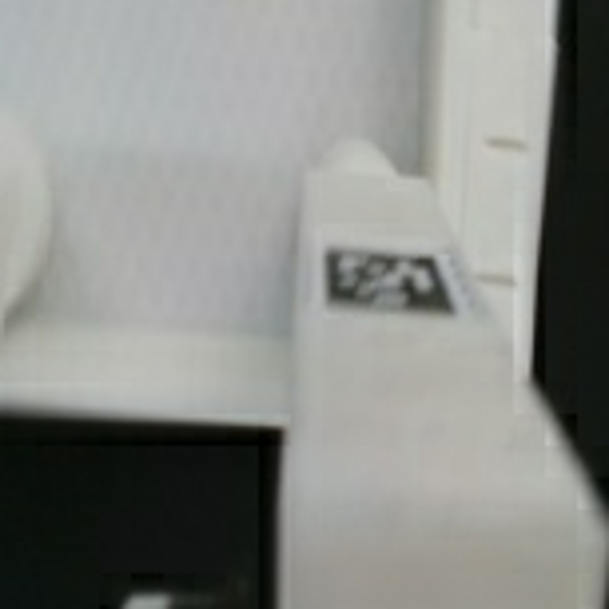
Tell me the depth offset from the surface at (483, 157) to the surface at (157, 137). Answer in a sentence.
Taking the surface at (483, 157) as the reference, the surface at (157, 137) is farther away by 2.7 cm.
how far apart the surface at (97, 201) and the surface at (312, 157)
Answer in a sentence.
The segment joining the surface at (97, 201) and the surface at (312, 157) has a length of 6.2 cm.
Has the surface at (563, 29) got more than 8 cm of space between it and the camera? Answer yes or no.
Yes.
Please tell me the depth of the surface at (312, 157) as seen from the camera. Answer in a sentence.
The camera sees the surface at (312, 157) at a depth of 18.6 cm.
Less than 4.3 cm between the lens and the surface at (380, 551)? Answer yes or no.
No.
Give me the depth of the surface at (332, 77). Answer in a sentence.
In this image, the depth of the surface at (332, 77) is roughly 18.3 cm.
